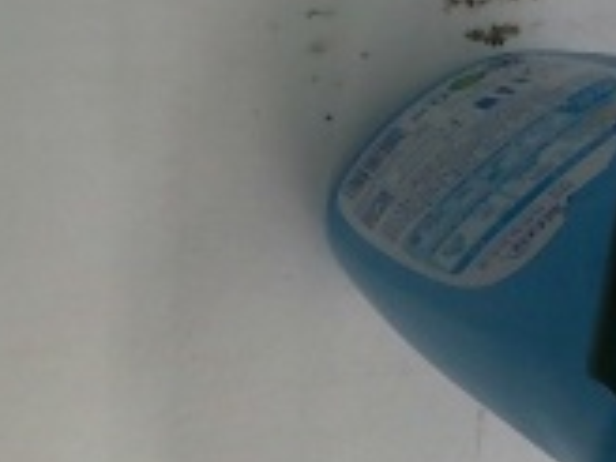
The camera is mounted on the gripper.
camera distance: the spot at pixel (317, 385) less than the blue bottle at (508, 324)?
no
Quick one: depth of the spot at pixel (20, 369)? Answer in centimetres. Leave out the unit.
25.8
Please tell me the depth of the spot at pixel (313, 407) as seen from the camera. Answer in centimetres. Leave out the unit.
28.2
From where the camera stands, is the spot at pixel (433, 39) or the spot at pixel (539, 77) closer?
spot at pixel (539, 77)
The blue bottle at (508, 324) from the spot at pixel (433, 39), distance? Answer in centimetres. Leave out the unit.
12.6
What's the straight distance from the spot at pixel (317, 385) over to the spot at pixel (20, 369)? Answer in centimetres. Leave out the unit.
9.7
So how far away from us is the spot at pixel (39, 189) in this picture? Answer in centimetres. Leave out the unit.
24.6
